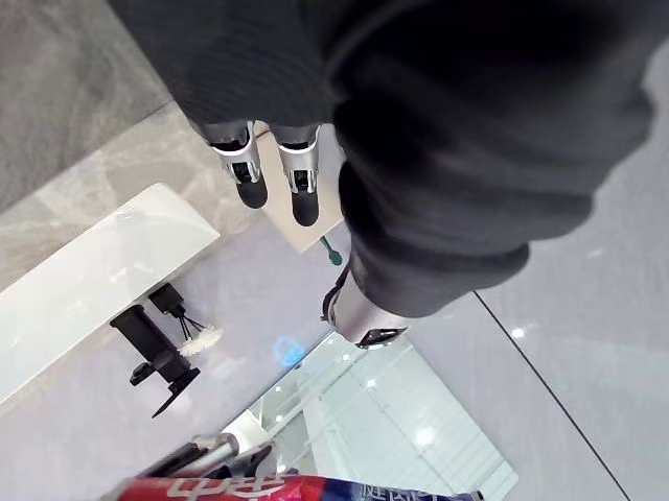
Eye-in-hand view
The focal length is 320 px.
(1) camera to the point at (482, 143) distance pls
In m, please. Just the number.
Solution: 0.067
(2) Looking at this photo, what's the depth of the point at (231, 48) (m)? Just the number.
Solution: 0.084
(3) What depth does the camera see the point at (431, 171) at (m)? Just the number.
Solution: 0.077
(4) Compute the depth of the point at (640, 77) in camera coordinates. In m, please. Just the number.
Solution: 0.065
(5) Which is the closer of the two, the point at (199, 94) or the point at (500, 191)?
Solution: point at (500, 191)
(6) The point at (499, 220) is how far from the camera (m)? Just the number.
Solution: 0.069
